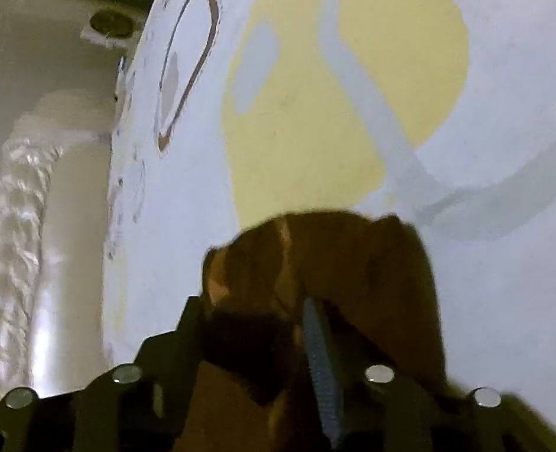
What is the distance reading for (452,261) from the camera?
9.3 centimetres

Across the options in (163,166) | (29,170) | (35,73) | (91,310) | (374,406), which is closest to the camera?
(374,406)

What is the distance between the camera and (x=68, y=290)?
106.2 centimetres

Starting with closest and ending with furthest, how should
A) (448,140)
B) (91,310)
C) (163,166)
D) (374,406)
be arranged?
(374,406) < (448,140) < (163,166) < (91,310)

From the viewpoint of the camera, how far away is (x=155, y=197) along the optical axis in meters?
0.471

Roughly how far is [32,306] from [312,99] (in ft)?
4.033

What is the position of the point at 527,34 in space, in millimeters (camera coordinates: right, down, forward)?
(68, -50, 71)

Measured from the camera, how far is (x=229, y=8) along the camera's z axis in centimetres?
29.4

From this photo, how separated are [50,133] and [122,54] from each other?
3.208 feet

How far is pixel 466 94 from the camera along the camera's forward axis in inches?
3.59

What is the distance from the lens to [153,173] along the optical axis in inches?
20.10

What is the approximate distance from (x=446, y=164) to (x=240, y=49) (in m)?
0.213

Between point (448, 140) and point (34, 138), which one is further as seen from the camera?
point (34, 138)

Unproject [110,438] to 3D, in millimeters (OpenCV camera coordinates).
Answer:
(-31, 41, 56)

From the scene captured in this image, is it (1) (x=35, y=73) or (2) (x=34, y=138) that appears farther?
(1) (x=35, y=73)

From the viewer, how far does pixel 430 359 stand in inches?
3.69

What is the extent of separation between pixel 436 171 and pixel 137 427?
10.3 cm

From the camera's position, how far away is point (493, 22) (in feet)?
0.263

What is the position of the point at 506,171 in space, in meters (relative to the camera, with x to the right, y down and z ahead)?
(0.059, -0.013, 0.080)

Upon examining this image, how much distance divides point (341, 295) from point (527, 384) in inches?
2.70

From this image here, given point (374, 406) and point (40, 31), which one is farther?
point (40, 31)

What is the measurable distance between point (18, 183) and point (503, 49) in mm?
1625

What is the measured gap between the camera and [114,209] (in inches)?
39.83
